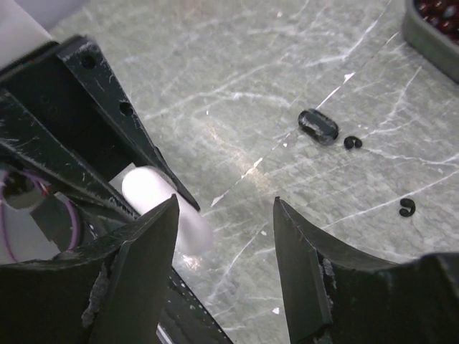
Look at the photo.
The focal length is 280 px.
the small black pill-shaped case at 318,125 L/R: Right
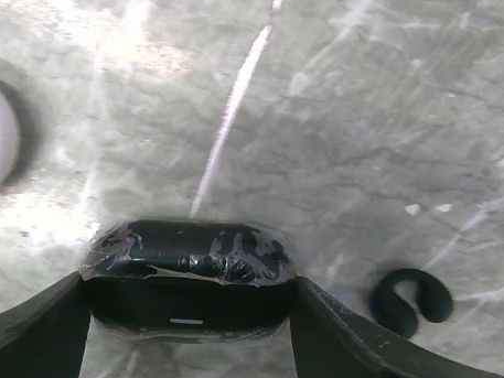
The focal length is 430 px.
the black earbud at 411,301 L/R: Right
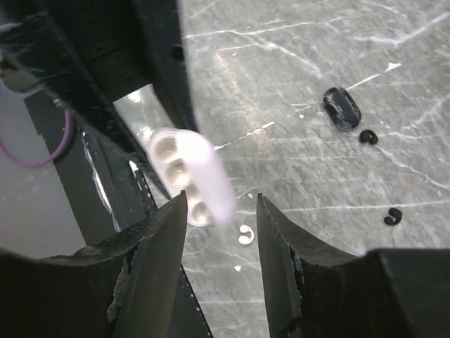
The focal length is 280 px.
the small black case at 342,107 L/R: Right
